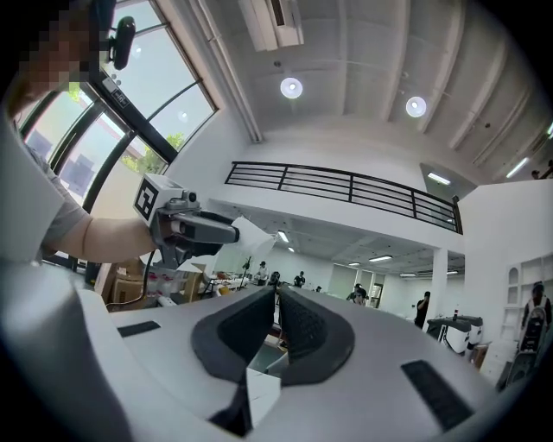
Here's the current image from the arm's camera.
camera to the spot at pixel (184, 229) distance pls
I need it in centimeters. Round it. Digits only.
17
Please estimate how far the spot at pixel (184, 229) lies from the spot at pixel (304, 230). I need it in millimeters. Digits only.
3754
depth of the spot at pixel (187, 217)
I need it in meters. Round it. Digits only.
0.17
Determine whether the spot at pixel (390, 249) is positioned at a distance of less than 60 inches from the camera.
No.
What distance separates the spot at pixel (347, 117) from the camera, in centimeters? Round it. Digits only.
312
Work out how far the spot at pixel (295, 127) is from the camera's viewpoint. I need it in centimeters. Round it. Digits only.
344
